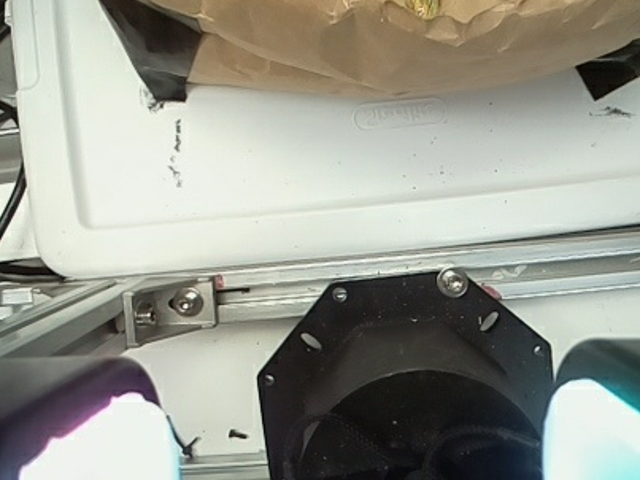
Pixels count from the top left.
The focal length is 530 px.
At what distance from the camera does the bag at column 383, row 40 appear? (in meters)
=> ~0.161 m
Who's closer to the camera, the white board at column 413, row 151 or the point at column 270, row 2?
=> the point at column 270, row 2
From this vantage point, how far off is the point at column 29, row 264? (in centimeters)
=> ~34.7 cm
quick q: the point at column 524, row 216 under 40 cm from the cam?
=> yes
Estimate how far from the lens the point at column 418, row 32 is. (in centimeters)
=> ~15.5 cm
